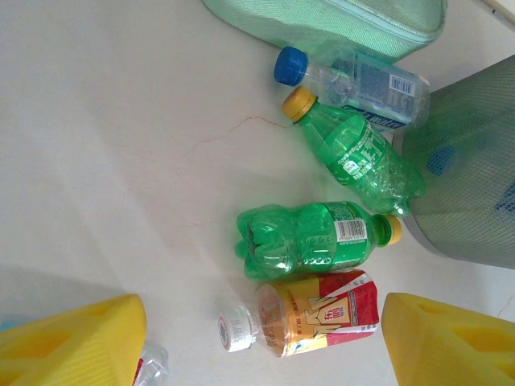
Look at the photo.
Q: From the camera's view, does the blue label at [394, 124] sit left or right of the gripper?
A: right
Q: If you use the blue label as a reference, is the blue cap at [292, 60] on the left or the right in the photo?
A: left
Q: The blue cap at [292, 60] won't move. To reach it, does the blue label go up or down in the image?
A: up
